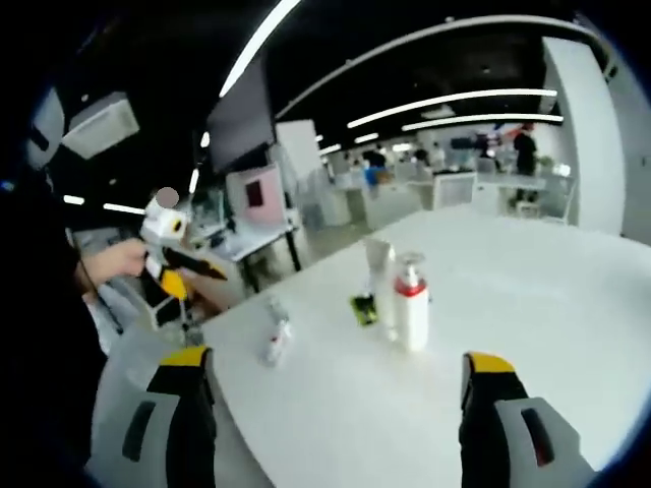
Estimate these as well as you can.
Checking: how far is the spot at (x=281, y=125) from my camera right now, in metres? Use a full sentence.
The camera is separated from the spot at (x=281, y=125) by 3.958 m.
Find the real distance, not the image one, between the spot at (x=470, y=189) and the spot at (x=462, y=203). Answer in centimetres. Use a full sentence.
As the crow flies, the spot at (x=470, y=189) to the spot at (x=462, y=203) is 15.7 cm.
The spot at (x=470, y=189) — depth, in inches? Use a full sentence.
The camera sees the spot at (x=470, y=189) at a depth of 62.6 in.
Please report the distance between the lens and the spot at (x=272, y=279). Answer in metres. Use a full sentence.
Along the camera's viewing axis, the spot at (x=272, y=279) is 2.274 m out.
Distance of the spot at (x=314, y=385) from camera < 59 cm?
Yes.
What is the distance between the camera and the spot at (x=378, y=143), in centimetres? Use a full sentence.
The z-distance from the camera to the spot at (x=378, y=143) is 447.1 cm.
